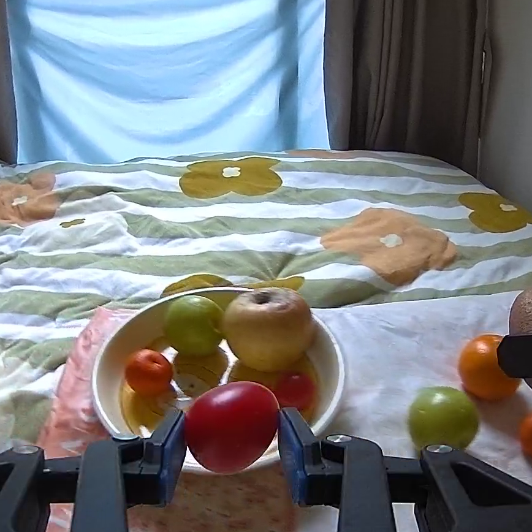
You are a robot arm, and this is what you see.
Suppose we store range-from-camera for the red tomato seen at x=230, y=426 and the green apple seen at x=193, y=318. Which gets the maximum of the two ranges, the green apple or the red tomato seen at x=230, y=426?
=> the green apple
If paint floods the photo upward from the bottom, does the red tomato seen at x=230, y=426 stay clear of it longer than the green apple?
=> no
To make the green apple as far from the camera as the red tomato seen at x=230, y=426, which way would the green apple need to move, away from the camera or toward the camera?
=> toward the camera
